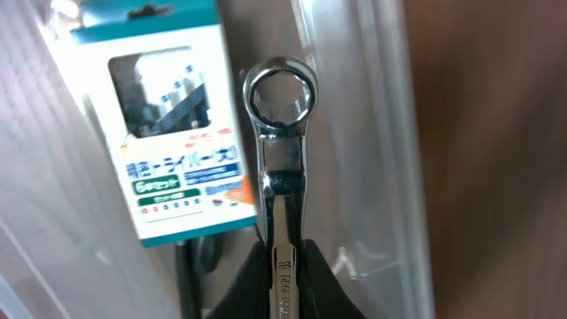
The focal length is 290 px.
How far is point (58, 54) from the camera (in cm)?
18.0
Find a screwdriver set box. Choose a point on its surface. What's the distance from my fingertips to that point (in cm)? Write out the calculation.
Where the fingertips would meet: pixel (280, 263), depth ≈ 9.5 cm
Screwdriver set box: pixel (151, 48), depth ≈ 14.9 cm
Forward = object depth - fingertip depth = 14.9 - 9.5 = 5.4 cm
Right of the fingertips ≈ -6.7 cm
Down from the fingertips ≈ -9.2 cm
Distance = √(forward² + right² + down²) = √(5.4² + (-6.7)² + (-9.2)²) = 12.6 cm
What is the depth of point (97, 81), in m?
0.150
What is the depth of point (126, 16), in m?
0.143
